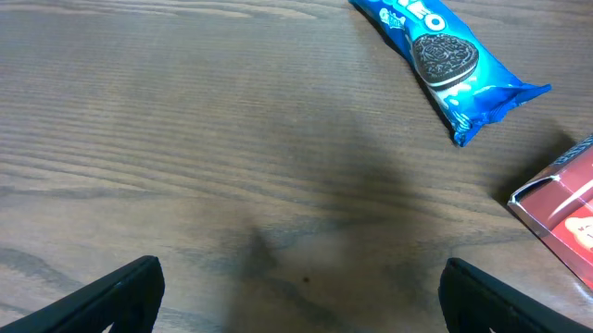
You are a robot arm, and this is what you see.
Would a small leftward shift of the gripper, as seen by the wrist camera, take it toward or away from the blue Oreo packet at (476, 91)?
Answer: away from
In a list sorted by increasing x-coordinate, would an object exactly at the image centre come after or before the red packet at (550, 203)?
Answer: before
